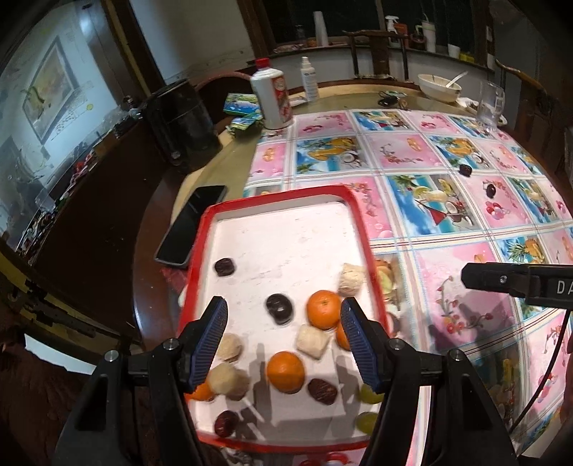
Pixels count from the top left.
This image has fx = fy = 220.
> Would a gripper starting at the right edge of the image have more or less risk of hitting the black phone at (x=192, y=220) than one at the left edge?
Less
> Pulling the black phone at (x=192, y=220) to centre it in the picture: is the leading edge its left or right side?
Right
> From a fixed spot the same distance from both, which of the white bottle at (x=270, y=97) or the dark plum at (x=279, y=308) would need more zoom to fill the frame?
The dark plum
